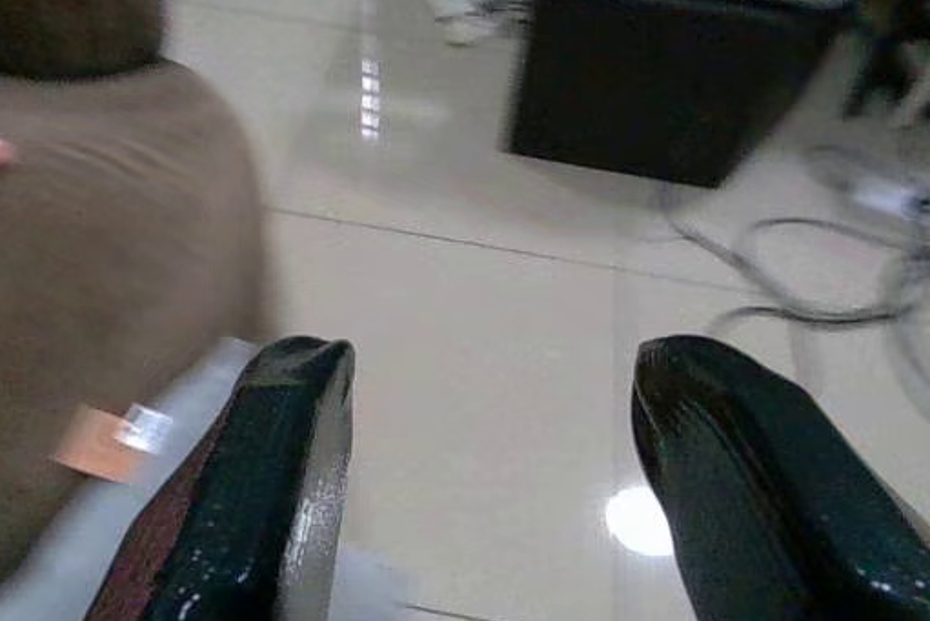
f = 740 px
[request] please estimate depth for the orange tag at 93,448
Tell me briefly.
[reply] Relative to the camera, the orange tag at 93,448 sits at a depth of 50.7 cm.
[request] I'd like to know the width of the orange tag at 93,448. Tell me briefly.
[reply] The span of the orange tag at 93,448 from edge to edge is 5.5 cm.
